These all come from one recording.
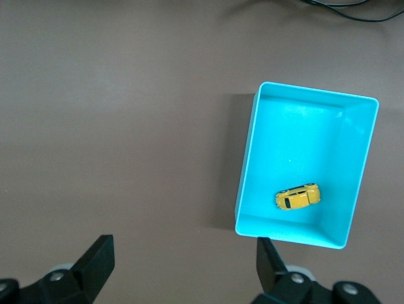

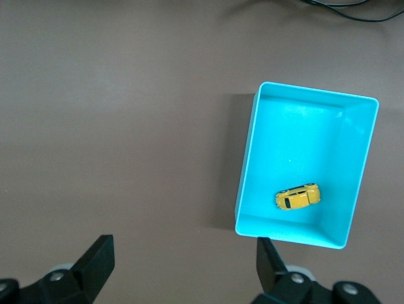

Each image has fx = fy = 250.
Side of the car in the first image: right.
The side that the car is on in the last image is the right.
